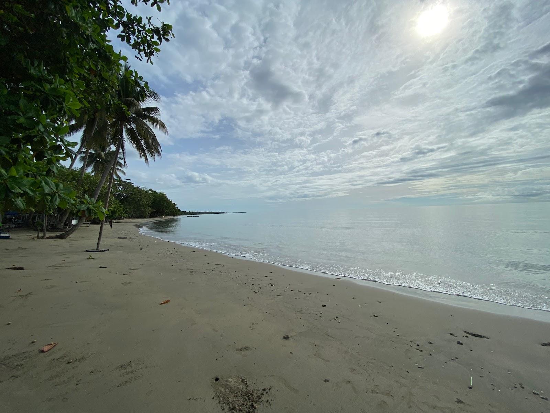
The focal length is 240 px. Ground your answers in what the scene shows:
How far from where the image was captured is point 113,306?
14.1 feet

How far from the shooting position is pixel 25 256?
8.80 m

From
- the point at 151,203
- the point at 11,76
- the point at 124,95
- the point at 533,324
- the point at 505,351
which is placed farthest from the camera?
the point at 151,203

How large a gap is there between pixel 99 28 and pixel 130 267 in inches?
275

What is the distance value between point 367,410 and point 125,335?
10.2 feet

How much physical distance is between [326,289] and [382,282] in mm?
2245

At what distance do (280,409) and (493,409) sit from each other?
6.96 ft

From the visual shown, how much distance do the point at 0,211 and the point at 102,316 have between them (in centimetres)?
271

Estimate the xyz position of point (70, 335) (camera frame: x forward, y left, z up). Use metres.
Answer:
(3.21, 2.76, -1.74)

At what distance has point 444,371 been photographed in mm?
2873

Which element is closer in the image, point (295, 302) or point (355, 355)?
point (355, 355)

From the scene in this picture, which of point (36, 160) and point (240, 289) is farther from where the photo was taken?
point (240, 289)

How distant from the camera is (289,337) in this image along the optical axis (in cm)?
351

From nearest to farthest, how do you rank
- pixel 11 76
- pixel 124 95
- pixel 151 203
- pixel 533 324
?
pixel 11 76 → pixel 533 324 → pixel 124 95 → pixel 151 203

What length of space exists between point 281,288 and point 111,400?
172 inches

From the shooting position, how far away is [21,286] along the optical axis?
5102 mm

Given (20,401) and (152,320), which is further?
(152,320)

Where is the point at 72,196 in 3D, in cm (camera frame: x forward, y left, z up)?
(195, 166, 8)

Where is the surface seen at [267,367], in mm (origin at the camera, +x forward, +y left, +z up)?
(2746, 81, -1856)

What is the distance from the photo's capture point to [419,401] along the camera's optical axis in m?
2.37

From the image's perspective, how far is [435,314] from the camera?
4.70m

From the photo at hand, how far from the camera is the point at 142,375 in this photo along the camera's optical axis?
2486 millimetres

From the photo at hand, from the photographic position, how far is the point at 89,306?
4.25 m
